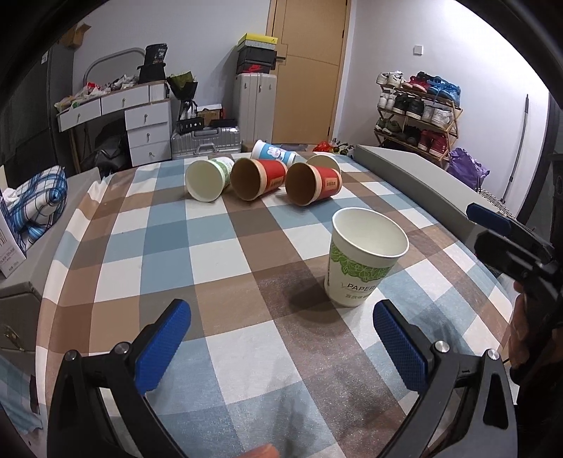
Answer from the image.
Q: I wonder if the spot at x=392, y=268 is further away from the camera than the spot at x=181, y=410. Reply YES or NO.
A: YES.
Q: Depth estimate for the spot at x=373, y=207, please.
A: The distance between the camera and the spot at x=373, y=207 comes out to 38.2 cm.
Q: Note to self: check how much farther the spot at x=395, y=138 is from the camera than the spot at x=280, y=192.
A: The extra depth of the spot at x=395, y=138 over the spot at x=280, y=192 is 92.5 cm.
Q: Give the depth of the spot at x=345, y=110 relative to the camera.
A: The camera is separated from the spot at x=345, y=110 by 203.2 cm.
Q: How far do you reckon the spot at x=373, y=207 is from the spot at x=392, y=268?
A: The straight-line distance between the spot at x=373, y=207 and the spot at x=392, y=268 is 16.4 cm.
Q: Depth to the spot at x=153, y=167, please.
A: The spot at x=153, y=167 is at a depth of 44.0 cm.
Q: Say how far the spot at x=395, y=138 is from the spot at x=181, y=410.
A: The direct distance between the spot at x=395, y=138 and the spot at x=181, y=410 works out to 173.6 cm.
